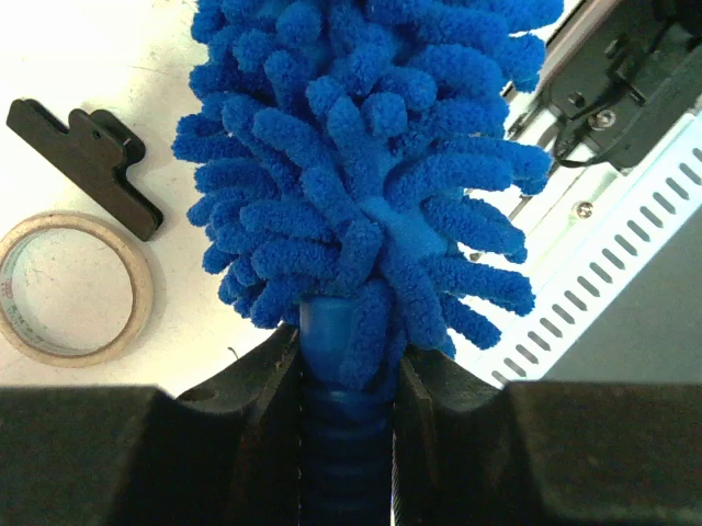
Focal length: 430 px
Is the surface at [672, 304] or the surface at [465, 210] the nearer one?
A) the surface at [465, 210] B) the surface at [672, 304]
A
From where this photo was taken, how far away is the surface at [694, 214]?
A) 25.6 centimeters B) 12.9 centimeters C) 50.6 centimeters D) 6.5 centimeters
A
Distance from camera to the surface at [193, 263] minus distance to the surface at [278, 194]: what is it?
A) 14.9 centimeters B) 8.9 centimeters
A
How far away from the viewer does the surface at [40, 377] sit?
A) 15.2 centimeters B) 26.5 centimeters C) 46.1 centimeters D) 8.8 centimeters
B
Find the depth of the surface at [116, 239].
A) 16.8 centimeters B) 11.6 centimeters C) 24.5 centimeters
C
